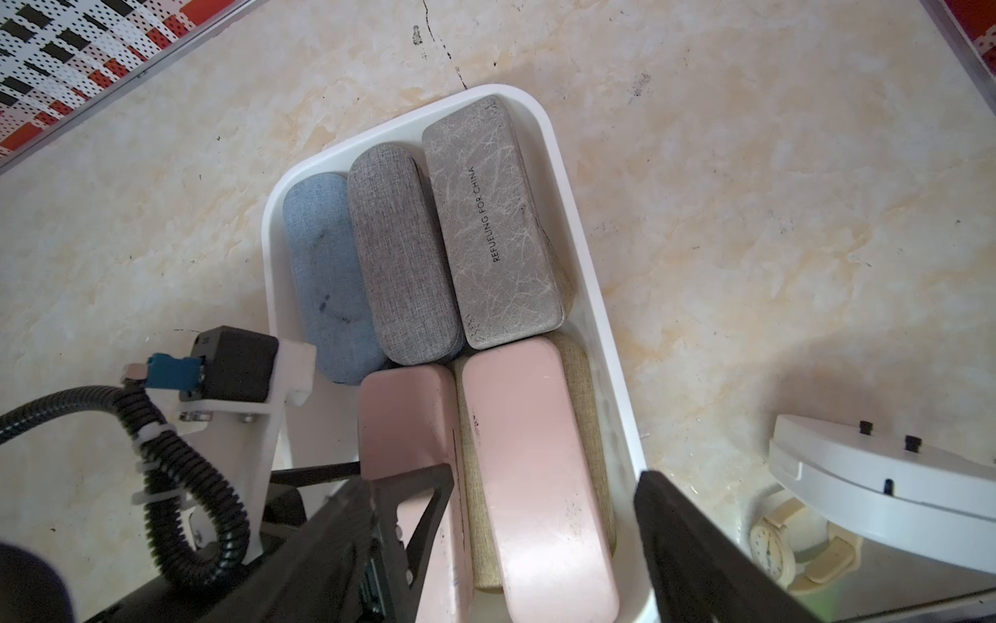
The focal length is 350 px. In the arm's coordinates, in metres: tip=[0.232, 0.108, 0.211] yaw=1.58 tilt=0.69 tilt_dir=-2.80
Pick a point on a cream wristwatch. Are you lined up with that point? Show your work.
Cream wristwatch: pixel (771, 544)
Where the gripper would land if lowered straight down: (555, 431)
Offset right in the image ≈ 0.136 m
Offset up in the image ≈ -0.069 m
Image right, in the arm's axes = (cos(yaw), sin(yaw)) = (cos(1.58), sin(1.58)) = (-0.009, 1.000)
Image up, in the arm's axes = (-sin(yaw), cos(yaw)) = (-1.000, -0.009)
Move = offset right × image right + offset up × image up = 0.136 × (-0.009, 1.000) + (-0.069) × (-1.000, -0.009) = (0.068, 0.137) m
New position = tip + move = (0.232, 0.108) + (0.068, 0.137) = (0.300, 0.245) m
Distance to move = √(0.068² + 0.137²) = 0.153 m
Lined up (within 0.02 m)? 0.153 ≥ 0.02, so no
